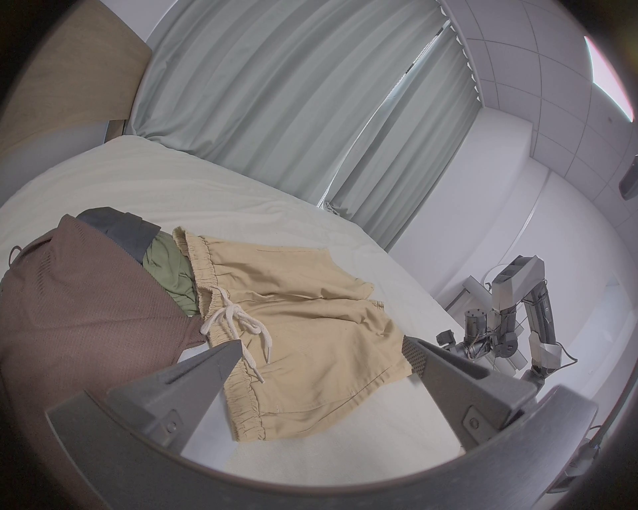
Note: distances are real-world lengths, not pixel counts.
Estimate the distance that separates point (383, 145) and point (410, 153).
0.42 m
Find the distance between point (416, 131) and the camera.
1.29 m
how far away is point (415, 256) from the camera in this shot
2.11 m
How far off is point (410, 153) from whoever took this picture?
1.43 m
